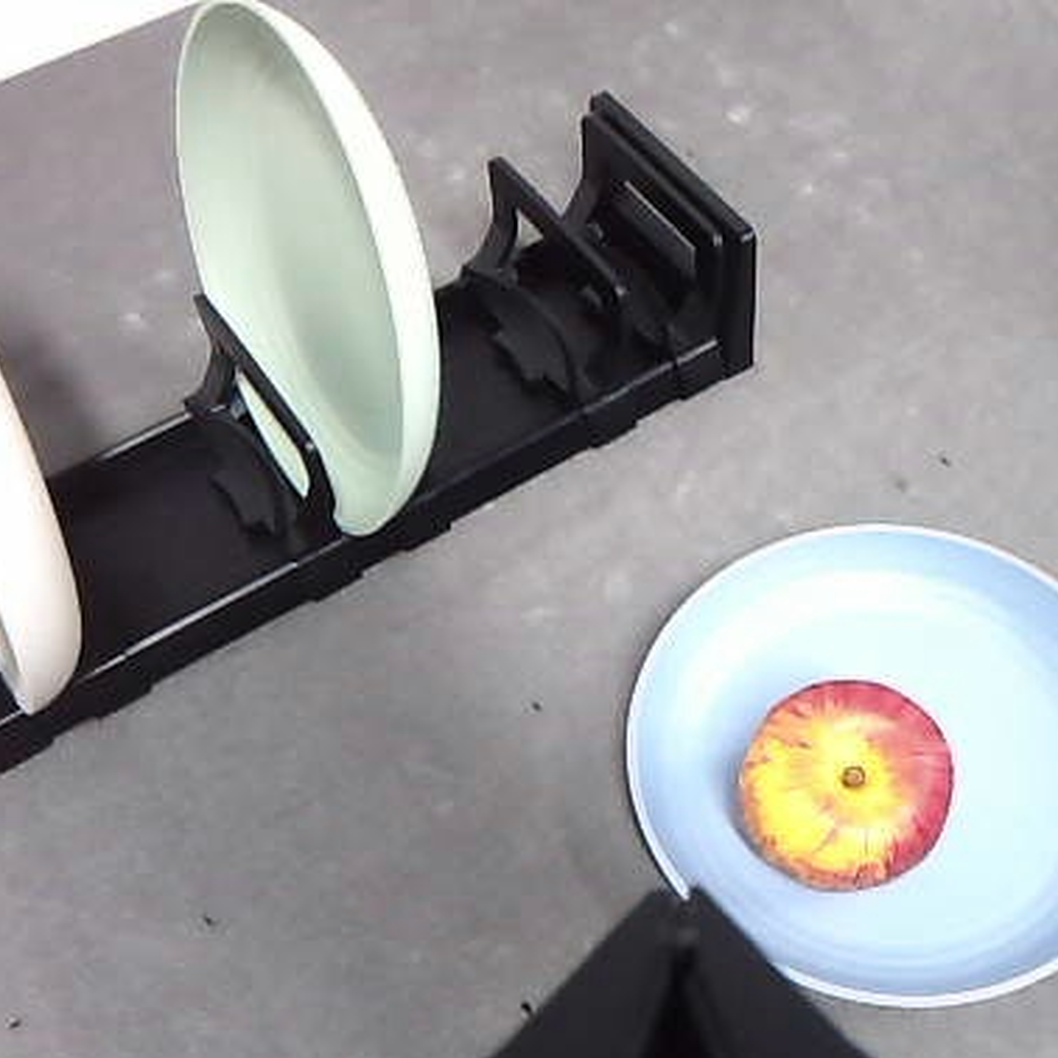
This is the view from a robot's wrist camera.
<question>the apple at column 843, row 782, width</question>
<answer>About 3.0 inches</answer>
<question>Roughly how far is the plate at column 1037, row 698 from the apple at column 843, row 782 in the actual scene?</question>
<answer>About 3.9 inches</answer>
